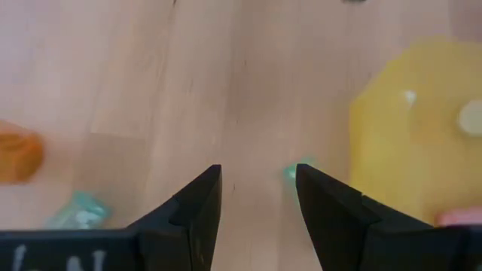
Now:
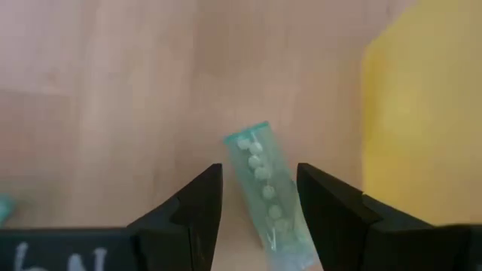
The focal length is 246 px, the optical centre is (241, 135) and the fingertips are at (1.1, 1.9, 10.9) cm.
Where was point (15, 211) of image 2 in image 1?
[110, 214]
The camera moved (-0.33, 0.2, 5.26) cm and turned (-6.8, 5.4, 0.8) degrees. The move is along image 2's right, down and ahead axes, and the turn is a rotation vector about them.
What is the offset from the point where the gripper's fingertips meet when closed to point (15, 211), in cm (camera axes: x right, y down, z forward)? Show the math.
Same point in image 1: (110, 214)
Lens distortion: small
Corrected for the turn = (110, 214) rotated by (6.8, -5.4, -0.8) degrees = (84, 188)
Disparity in x = 84 − 15 = 69 px
Pixels from centre = 84 − 241 = -157 px
Depth = (focal length × move right − pixels from centre × move ahead) / disparity = (246 × (-0.33) − (-157) × 5.26) / 69 = (-81.18 − (-825.82)) / 69 = 744.64 / 69 = 10.8 cm
Right of the camera ≈ -10.1 cm
Down from the camera ≈ 3.4 cm
From the fingertips = (right, down, depth) − fingertips = (-10.1, 3.4, 10.8) − (1.1, 1.9, 10.9) = (-11.2, 1.5, -0.1) cm
Between the fingers? no
